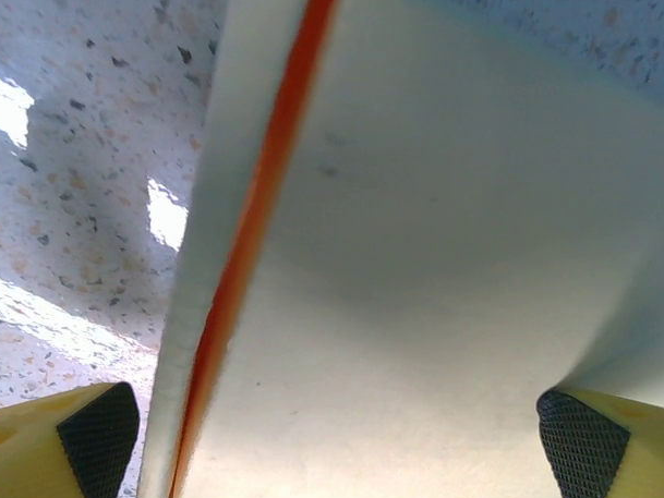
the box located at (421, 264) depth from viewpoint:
8.4cm.
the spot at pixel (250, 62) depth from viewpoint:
7.4cm.
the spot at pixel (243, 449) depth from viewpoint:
10.7cm.
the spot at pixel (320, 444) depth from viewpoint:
10.7cm.
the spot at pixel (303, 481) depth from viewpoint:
11.5cm.
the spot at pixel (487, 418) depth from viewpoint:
10.5cm.
